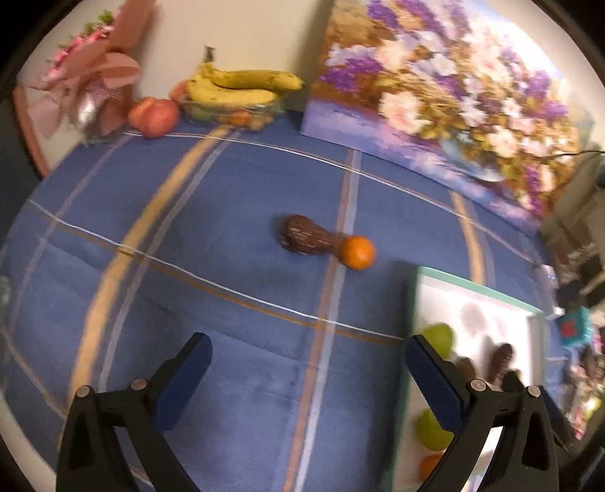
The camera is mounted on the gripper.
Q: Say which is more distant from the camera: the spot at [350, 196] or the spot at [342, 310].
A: The spot at [350, 196].
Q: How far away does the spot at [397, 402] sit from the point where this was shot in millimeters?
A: 174 millimetres.
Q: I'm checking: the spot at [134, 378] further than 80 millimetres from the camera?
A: Yes.
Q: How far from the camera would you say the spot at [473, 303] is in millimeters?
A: 240 millimetres.
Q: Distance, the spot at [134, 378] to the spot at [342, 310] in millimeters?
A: 204 millimetres.
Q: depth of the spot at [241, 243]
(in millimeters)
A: 227 millimetres.
